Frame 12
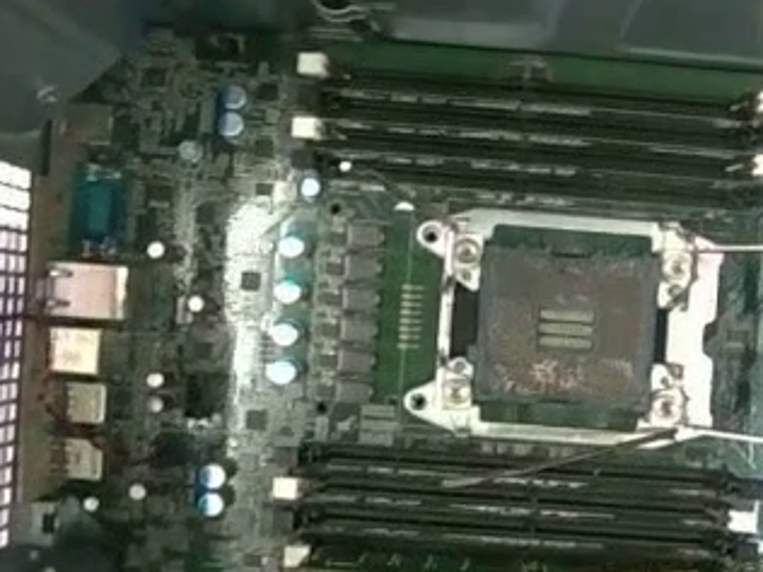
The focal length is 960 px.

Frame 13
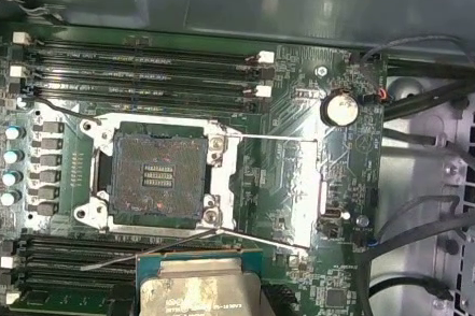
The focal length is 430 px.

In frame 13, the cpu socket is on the left.
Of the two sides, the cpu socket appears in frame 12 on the right.
